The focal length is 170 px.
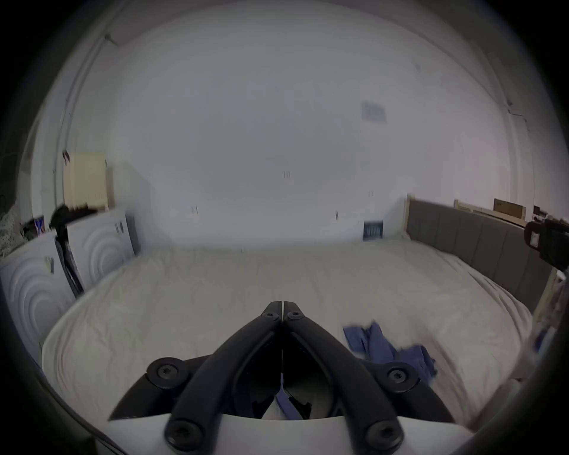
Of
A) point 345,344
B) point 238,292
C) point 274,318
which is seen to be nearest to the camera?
point 274,318

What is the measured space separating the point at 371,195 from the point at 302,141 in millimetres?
620

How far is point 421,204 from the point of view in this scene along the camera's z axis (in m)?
0.909

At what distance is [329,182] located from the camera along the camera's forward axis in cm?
107.7

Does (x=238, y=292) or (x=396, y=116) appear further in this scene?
(x=396, y=116)

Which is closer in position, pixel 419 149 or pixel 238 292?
pixel 238 292

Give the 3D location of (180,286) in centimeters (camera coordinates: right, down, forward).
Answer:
(-43.7, 24.1, 59.5)

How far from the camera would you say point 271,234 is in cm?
113.7

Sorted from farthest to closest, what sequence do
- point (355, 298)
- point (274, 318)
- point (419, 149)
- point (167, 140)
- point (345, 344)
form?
point (419, 149) → point (167, 140) → point (355, 298) → point (345, 344) → point (274, 318)

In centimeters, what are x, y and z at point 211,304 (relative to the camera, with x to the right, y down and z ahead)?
(-25.1, 26.2, 50.6)

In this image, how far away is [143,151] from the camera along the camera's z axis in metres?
0.919

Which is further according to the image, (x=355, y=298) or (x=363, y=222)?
(x=363, y=222)

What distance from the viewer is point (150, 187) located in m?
0.995

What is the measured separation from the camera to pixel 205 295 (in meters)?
0.556

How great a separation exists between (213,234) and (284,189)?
1.888 feet

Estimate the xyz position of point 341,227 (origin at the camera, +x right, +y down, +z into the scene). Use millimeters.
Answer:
(402, -4, 1161)

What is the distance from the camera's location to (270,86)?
0.886m

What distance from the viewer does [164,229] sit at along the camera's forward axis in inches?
42.59

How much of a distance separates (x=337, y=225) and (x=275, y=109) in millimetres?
905

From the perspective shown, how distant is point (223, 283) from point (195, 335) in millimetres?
283

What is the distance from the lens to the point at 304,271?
738 mm

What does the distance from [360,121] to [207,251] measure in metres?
1.369

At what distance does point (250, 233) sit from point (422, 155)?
5.130 ft
